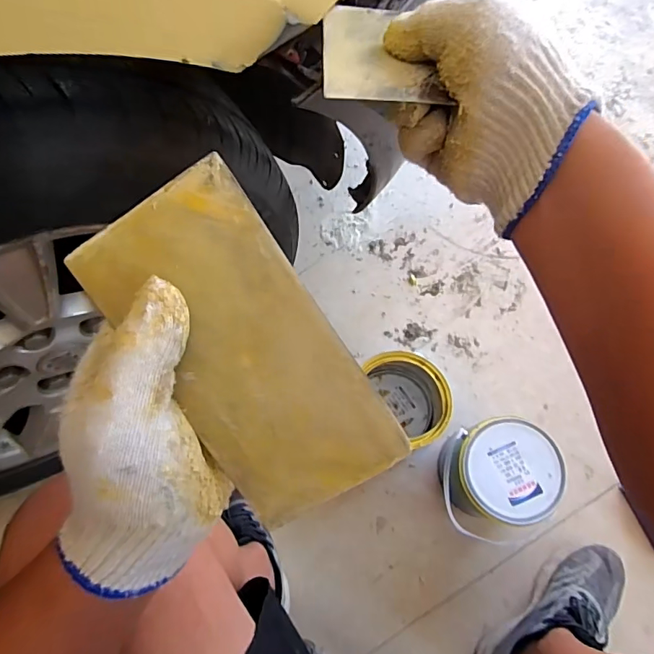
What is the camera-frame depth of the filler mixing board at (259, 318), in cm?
21.2
